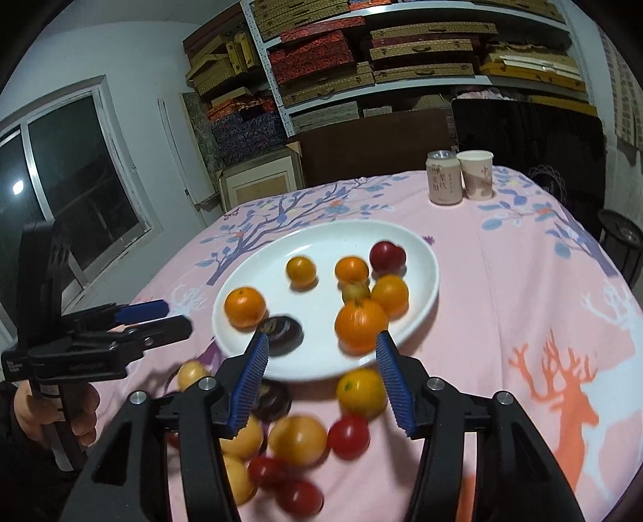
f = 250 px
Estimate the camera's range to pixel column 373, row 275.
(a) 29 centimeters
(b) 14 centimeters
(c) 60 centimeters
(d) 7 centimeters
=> a
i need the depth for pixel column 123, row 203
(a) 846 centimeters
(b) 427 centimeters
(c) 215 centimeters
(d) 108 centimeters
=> d
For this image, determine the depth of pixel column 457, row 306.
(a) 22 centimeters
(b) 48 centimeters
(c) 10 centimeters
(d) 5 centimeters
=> a
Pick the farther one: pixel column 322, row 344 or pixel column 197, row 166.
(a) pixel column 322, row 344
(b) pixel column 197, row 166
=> b
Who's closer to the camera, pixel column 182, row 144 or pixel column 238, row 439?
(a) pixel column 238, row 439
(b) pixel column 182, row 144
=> a
